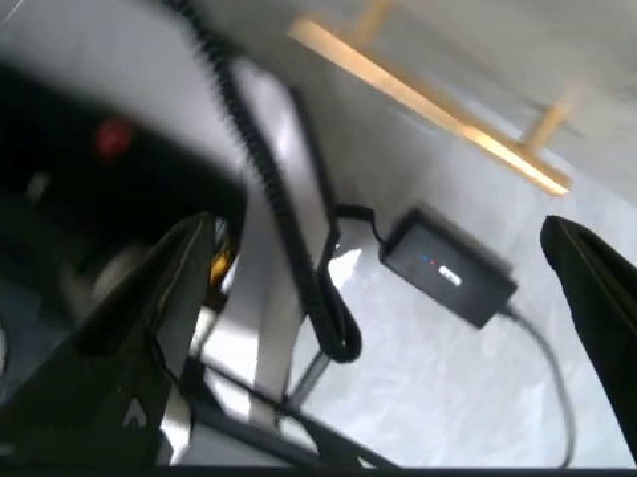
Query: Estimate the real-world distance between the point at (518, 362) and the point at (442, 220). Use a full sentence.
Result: Measured point to point, the point at (518, 362) and the point at (442, 220) are 31.5 cm apart.
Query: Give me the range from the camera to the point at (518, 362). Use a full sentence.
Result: The point at (518, 362) lies at roughly 76.0 cm from the camera.
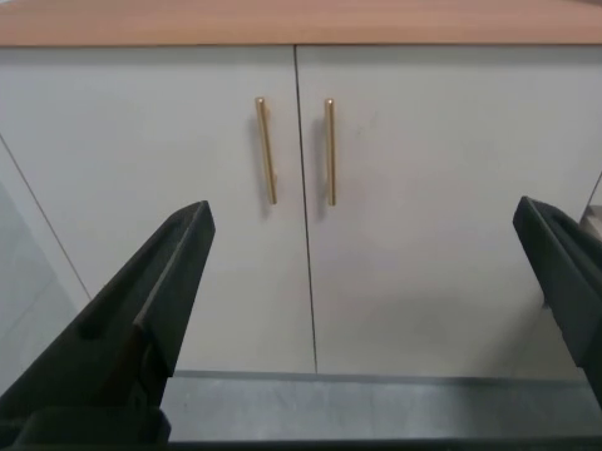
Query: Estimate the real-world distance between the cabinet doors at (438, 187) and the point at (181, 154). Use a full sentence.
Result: Measured point to point, the cabinet doors at (438, 187) and the point at (181, 154) are 35.1 cm apart.
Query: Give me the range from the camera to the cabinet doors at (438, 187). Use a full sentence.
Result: The cabinet doors at (438, 187) lies at roughly 55.8 cm from the camera.
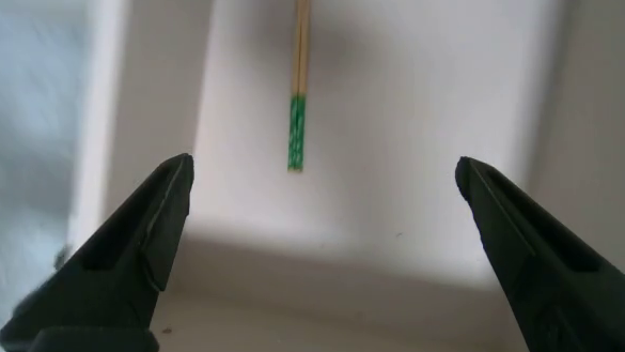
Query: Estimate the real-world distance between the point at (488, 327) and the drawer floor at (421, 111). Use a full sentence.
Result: Measured point to point, the point at (488, 327) and the drawer floor at (421, 111) are 21.8 cm apart.
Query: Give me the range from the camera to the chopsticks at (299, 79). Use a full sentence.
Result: The chopsticks at (299, 79) lies at roughly 33.4 cm from the camera.
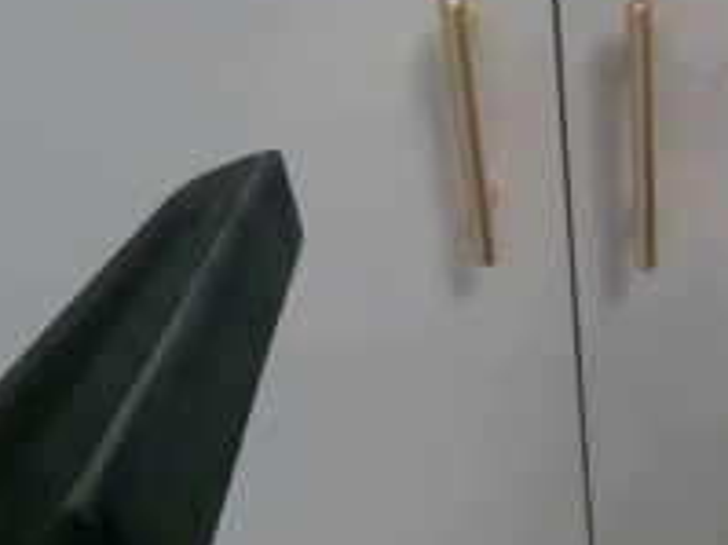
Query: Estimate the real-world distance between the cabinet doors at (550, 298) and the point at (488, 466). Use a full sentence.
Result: Measured point to point, the cabinet doors at (550, 298) and the point at (488, 466) are 14.5 cm apart.
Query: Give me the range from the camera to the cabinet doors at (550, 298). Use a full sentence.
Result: The cabinet doors at (550, 298) lies at roughly 64.0 cm from the camera.
